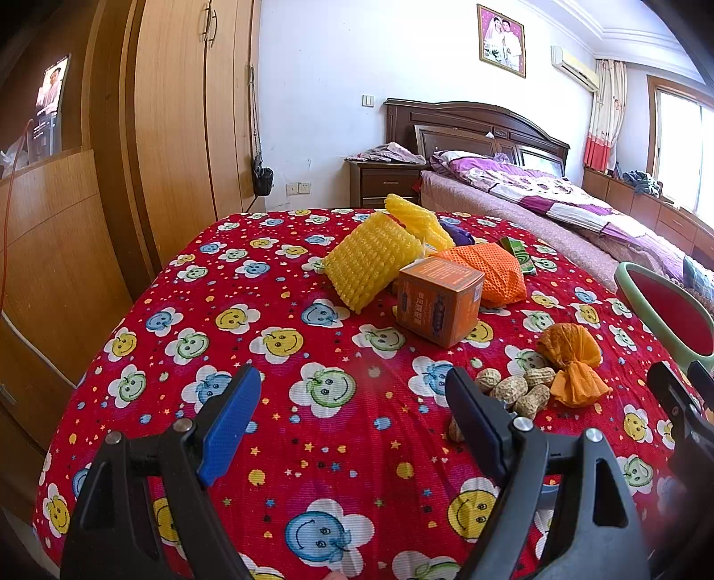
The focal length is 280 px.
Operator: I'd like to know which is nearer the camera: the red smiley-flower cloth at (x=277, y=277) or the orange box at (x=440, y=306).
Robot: The orange box.
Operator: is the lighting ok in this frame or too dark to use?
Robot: Lighting is fine, the room is bright with daylight coming from the window on the right.
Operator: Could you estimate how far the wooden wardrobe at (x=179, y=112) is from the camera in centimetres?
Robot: 41.5 centimetres.
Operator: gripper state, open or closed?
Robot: It's open, with the fingers spread well apart.
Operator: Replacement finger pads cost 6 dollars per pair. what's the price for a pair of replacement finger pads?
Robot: A pair costs 6 dollars.
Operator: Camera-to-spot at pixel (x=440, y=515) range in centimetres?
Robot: 8.8 centimetres.
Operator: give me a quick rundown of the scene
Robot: It's a bedroom with a table in front covered by a red cloth printed with smiley flowers. On it are yellow and orange textured items, an orange box, some peanuts in their shells and a bunched orange cloth-like item. Behind it are a bed with a dark wooden headboard, a nightstand and a wooden wardrobe.
